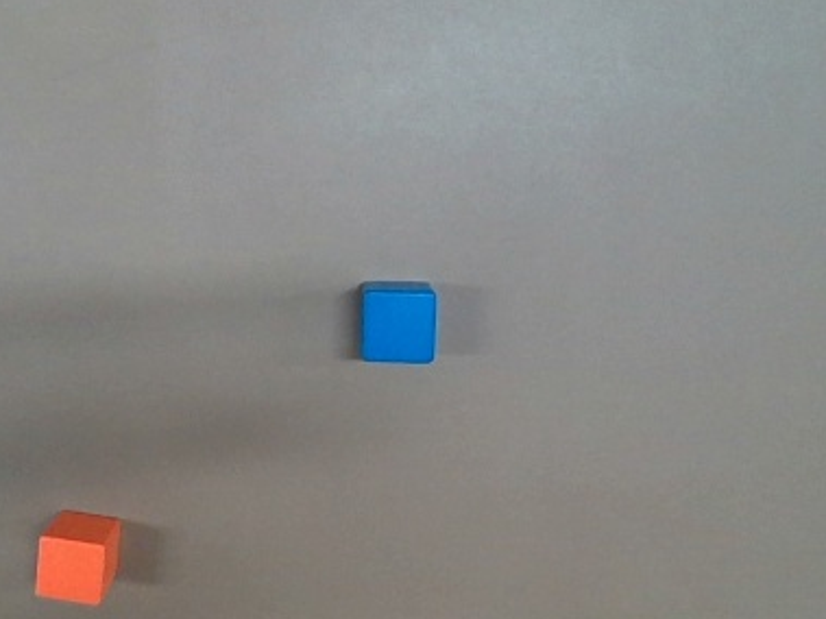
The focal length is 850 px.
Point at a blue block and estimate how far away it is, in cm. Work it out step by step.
Position in the image: (399, 308)
Endpoints: (399, 282), (399, 362)
Size in the image = 362 - 282 = 80 px
Physical size ≈ 5.5 cm
Depth = focal length * physical size / size in the image = 850 * 5.5 / 80 = 58.4 cm
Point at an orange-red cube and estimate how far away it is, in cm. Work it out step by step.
Position in the image: (79, 548)
Endpoints: (71, 599), (85, 513)
Size in the image = sqrt((85 - 71)^2 + (599 - 513)^2) = 87 px
Physical size ≈ 6.5 cm
Depth = focal length * physical size / size in the image = 850 * 6.5 / 87 = 63.5 cm
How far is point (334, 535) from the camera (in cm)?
66.0
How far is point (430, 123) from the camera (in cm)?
59.1
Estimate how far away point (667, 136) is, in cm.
58.4
